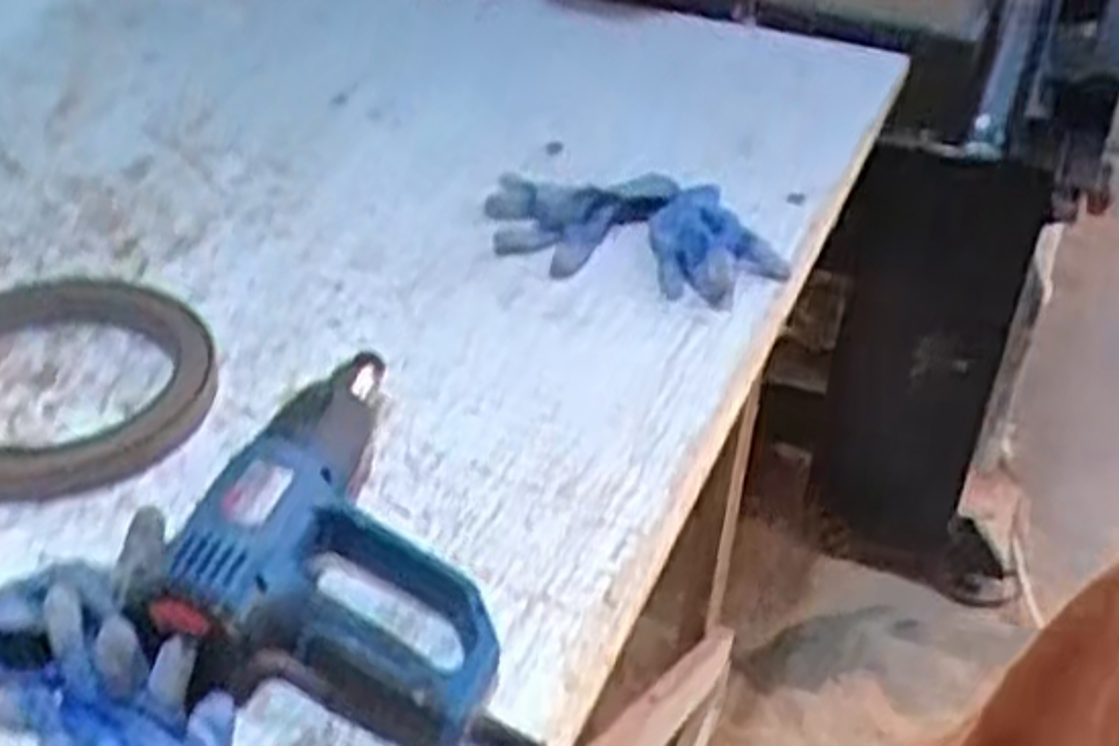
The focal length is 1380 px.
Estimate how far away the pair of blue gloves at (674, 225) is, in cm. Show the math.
Opposite edges: (484, 208), (788, 263)
Real span ≈ 21.2 cm
Apparent span = √((788 − 484)² + (263 − 208)²) = 309 px
Distance from the camera = focal length × real span ÷ apparent span = 1380 × 21.2 ÷ 309 = 94.7 cm
